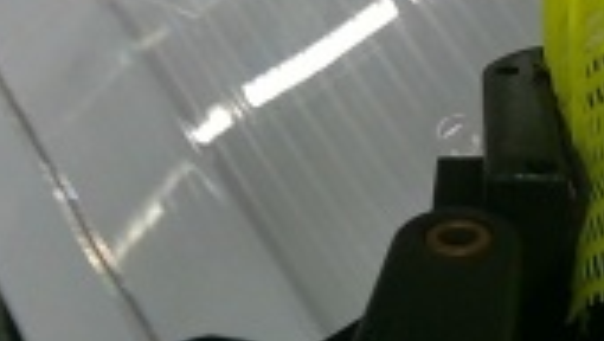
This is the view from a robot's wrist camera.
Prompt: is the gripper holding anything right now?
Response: nothing that i can see

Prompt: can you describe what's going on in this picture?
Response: it's a blurry close-up of a shiny grey surface with faint diagonal lines and bright streaks of reflected light. dark gripper parts, one with a copper-coloured ring, sit at the lower right, with a bright yellow-green mesh-like material along the right edge.

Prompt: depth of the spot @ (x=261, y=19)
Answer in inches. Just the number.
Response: 10.5

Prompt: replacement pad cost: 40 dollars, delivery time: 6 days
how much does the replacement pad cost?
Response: 40 dollars

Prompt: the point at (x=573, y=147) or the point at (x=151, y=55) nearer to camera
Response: point at (x=573, y=147)

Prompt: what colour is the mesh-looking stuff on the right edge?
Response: it's a bright yellow-green.

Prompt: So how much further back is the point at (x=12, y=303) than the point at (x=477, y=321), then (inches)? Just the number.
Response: 9.3

